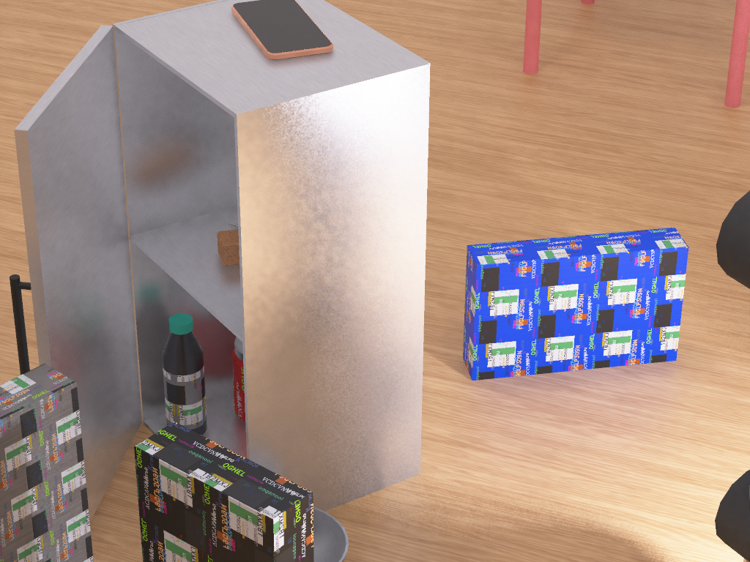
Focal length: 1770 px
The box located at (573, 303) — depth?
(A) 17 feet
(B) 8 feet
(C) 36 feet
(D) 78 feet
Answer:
B
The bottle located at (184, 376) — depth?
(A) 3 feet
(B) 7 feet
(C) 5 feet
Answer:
B
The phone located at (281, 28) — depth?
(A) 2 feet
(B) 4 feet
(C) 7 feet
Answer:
C
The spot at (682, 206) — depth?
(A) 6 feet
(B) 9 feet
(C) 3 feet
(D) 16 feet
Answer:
B
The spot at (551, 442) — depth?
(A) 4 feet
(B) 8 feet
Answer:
B
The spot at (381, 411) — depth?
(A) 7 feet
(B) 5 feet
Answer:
A
